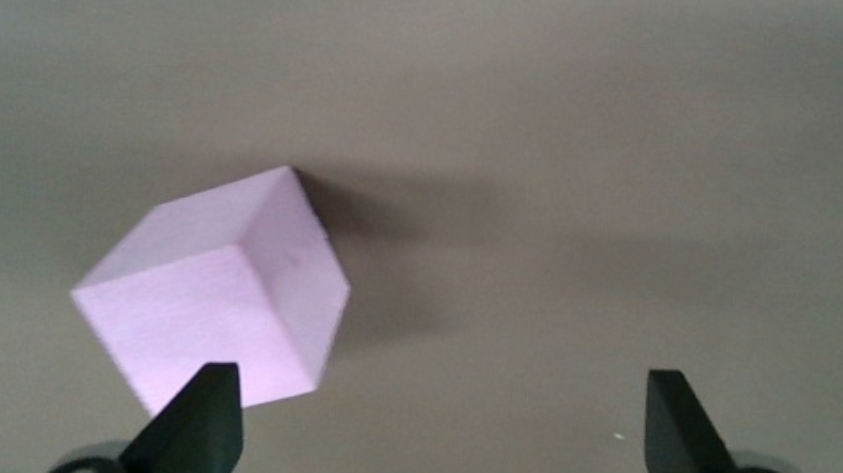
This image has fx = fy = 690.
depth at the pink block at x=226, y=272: 8.3 in
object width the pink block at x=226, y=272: 3.4 in
